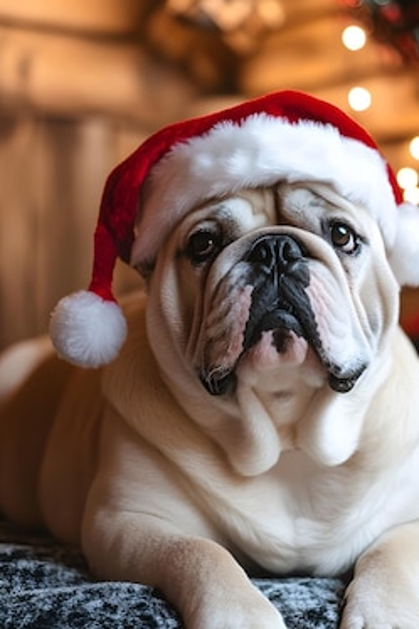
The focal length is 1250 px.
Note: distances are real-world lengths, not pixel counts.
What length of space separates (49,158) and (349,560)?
1795 mm

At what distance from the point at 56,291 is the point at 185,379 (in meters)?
1.67

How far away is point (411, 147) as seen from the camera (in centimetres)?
297

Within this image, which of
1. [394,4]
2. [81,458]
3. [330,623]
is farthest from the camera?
[394,4]

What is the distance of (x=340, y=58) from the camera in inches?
123

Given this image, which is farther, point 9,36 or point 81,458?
point 9,36

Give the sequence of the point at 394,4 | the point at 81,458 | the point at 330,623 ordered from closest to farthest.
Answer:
the point at 330,623, the point at 81,458, the point at 394,4

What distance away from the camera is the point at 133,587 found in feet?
4.81

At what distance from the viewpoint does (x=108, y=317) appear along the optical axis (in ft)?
5.46

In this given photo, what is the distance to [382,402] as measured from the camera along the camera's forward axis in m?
1.65

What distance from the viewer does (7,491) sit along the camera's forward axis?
215 centimetres

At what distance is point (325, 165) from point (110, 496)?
512mm

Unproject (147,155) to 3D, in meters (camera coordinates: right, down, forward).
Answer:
(-0.08, -0.22, 1.69)

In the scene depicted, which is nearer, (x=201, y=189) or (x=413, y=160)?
(x=201, y=189)

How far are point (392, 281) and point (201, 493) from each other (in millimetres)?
368

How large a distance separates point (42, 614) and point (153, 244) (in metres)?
0.51

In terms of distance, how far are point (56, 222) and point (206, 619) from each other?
1979mm

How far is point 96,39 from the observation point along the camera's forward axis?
3.28 m

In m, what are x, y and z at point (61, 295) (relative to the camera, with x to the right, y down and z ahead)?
(-0.38, -0.05, 3.22)

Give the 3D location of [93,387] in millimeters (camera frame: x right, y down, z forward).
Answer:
(-179, 113, 1939)

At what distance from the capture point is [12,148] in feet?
10.3

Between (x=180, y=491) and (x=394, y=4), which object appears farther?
(x=394, y=4)

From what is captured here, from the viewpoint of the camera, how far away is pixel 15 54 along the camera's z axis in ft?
10.3
